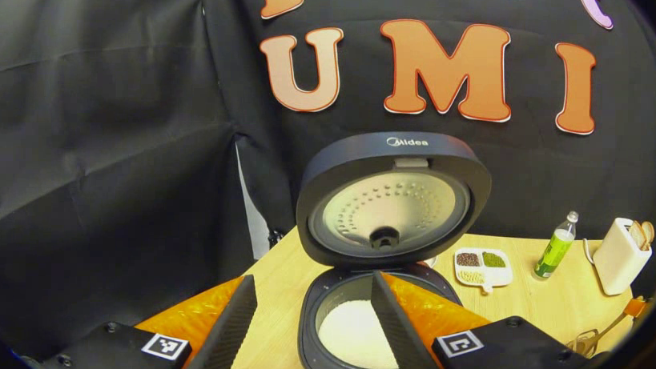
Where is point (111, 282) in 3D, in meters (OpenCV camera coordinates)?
(-0.668, 0.369, 0.535)

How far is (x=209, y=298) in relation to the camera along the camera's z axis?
0.364ft

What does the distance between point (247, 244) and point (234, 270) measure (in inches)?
6.96

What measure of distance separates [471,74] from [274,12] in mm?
704

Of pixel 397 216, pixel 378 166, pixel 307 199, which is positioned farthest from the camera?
pixel 397 216

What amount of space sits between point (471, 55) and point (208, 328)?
29.65 inches

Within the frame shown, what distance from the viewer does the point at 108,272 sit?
1.722 feet

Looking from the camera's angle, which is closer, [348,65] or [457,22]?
[457,22]

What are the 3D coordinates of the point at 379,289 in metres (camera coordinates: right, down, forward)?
(0.031, 0.070, 0.138)

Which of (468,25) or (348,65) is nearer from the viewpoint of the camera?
(468,25)

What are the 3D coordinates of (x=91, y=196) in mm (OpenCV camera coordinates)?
(-631, 50, 470)

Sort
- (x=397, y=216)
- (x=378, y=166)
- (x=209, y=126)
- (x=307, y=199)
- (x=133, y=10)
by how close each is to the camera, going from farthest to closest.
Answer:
(x=209, y=126), (x=133, y=10), (x=397, y=216), (x=307, y=199), (x=378, y=166)

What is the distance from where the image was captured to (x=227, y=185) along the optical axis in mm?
1068

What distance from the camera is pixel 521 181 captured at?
1.893ft

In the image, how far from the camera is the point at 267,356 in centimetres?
35.7

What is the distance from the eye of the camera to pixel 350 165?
0.737 ft

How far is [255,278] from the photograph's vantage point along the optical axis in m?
0.570

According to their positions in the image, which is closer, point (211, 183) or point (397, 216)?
point (397, 216)

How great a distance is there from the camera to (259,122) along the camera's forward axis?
101.1 cm

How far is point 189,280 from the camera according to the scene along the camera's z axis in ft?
2.913

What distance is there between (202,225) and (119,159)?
479 mm

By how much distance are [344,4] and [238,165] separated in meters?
0.874

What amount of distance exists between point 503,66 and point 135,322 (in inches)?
59.24
